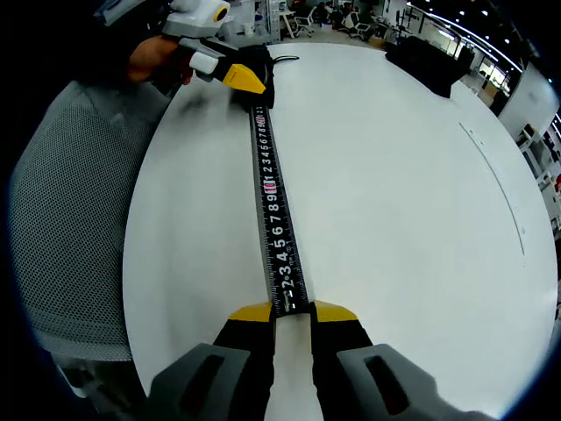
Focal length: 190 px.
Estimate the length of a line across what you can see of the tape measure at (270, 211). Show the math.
Physical span ≈ 2.4 cm
Edges: (258, 214), (288, 207)
Apparent span = √((288 - 258)² + (214 - 207)²) = 31 px
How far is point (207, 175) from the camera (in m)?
0.178
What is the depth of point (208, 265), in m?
0.140
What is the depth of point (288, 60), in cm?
31.1
